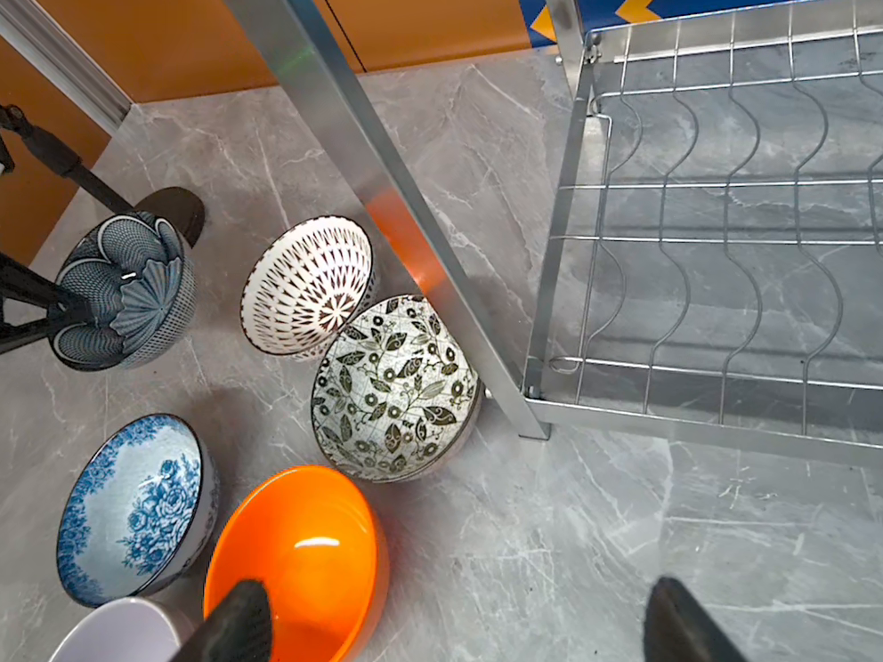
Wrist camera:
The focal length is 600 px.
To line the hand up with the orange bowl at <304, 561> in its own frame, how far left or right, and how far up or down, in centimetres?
left by 9.7 centimetres, down by 22.9 centimetres
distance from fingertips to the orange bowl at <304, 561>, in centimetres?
31.6 centimetres
